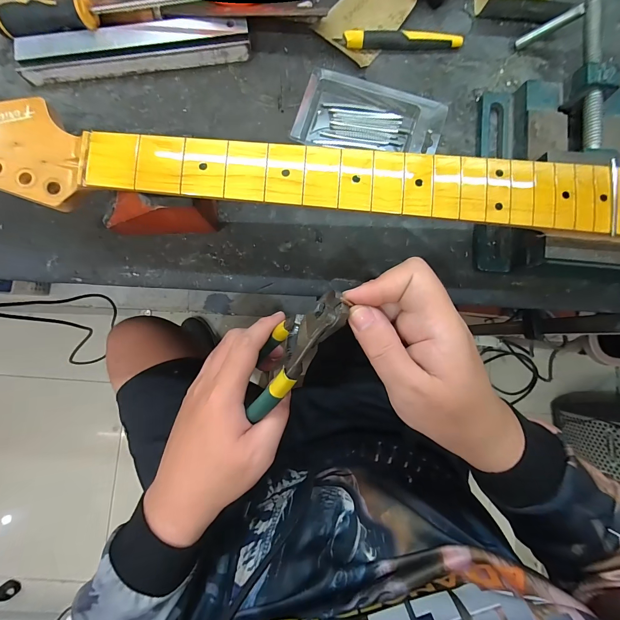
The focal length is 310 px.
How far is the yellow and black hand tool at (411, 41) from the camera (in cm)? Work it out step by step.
Edge pixels: (342, 39), (464, 41)
True size across the view ≈ 12.5 cm
Apparent size = √((464 − 342)² + (41 − 39)²) = 122 px
Distance from the camera = focal length × true size / apparent size = 310 × 12.5 / 122 = 31.8 cm
